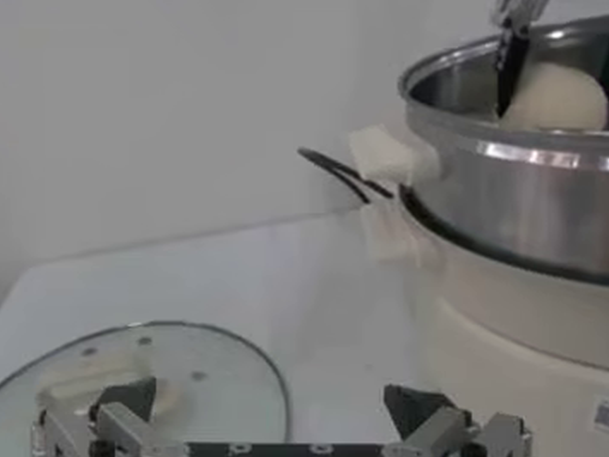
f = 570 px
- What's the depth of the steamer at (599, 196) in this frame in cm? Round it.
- Estimated at 28 centimeters.
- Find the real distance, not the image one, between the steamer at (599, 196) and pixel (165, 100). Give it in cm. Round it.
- 49 centimeters or so.
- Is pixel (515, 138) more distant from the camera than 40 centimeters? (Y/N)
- N.
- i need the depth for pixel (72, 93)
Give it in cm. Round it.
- Approximately 62 centimeters.
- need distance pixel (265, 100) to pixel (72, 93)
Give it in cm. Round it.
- They're about 22 centimeters apart.
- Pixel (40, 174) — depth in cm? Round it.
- The depth is 66 centimeters.
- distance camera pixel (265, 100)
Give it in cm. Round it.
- 66 centimeters from the camera.
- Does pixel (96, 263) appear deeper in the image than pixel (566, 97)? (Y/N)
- Y.
